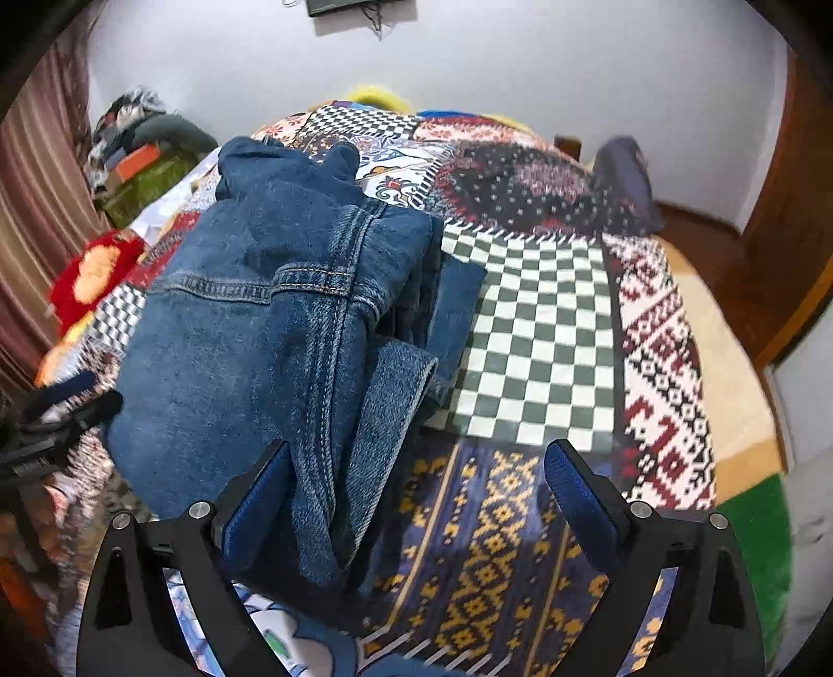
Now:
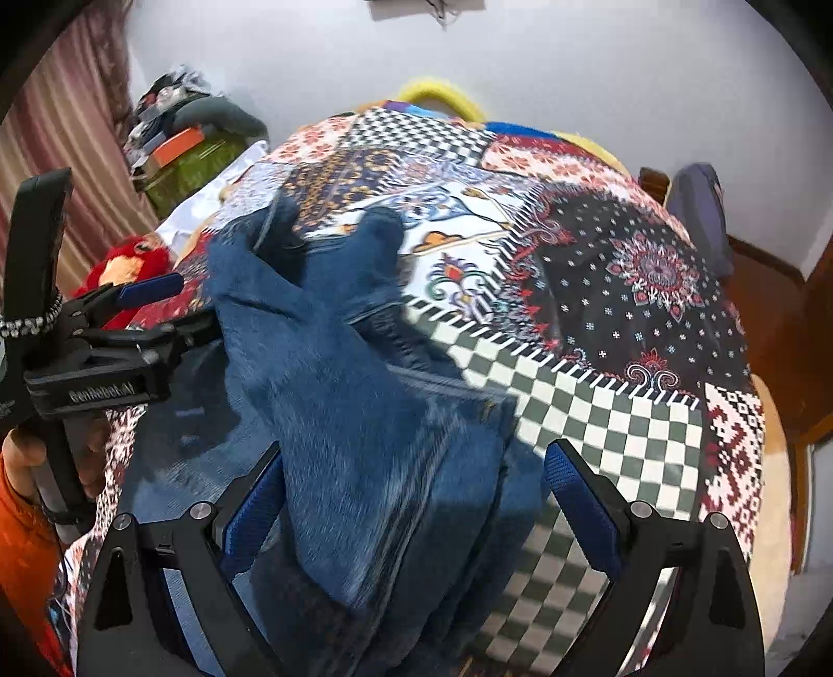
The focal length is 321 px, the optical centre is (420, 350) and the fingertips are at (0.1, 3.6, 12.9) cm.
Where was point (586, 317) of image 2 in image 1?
[495, 204]
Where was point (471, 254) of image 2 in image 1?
[406, 175]
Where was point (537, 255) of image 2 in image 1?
[454, 173]
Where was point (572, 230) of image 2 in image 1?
[482, 161]
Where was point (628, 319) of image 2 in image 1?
[528, 203]
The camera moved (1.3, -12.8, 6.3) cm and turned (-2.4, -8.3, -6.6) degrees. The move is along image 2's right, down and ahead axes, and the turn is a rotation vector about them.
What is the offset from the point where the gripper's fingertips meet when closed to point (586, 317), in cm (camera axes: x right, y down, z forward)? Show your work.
Match in image 1: (495, 204)
Lens distortion: too large to triangulate
Depth by eye ≈ 21.7 cm
Right of the camera ≈ 12.5 cm
Down from the camera ≈ -2.5 cm
From the fingertips = (right, down, depth) - fingertips = (12.5, -2.5, 21.7) - (0.1, 3.6, 12.9) = (12.4, -6.1, 8.8) cm
Between the fingers? no
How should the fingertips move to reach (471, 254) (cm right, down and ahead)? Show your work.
Match in image 1: (406, 175)
Lens distortion: too large to triangulate
Depth by eye ≈ 24.3 cm
Right of the camera ≈ 4.1 cm
Down from the camera ≈ -7.6 cm
From the fingertips = (right, down, depth) - fingertips = (4.1, -7.6, 24.3) - (0.1, 3.6, 12.9) = (4.0, -11.2, 11.4) cm
Between the fingers? no
